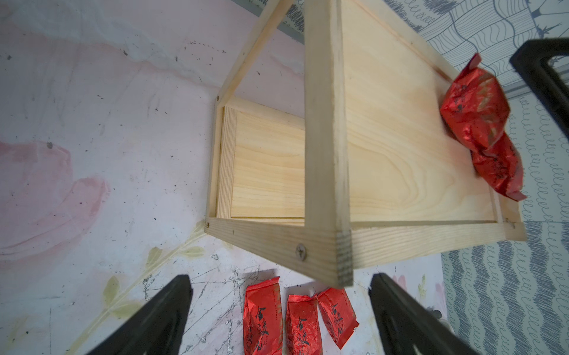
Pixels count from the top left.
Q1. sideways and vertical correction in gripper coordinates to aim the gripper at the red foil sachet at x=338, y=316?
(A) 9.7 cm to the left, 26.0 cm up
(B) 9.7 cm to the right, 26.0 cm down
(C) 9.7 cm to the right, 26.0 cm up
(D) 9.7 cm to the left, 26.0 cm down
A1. (B) 9.7 cm to the right, 26.0 cm down

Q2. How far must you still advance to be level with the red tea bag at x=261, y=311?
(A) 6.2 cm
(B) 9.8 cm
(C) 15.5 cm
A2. (B) 9.8 cm

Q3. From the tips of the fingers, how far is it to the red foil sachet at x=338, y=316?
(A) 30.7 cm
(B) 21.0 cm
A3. (A) 30.7 cm

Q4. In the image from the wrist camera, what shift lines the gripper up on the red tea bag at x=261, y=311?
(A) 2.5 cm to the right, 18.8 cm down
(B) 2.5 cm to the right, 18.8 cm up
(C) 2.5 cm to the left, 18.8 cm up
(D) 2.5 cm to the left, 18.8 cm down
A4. (D) 2.5 cm to the left, 18.8 cm down

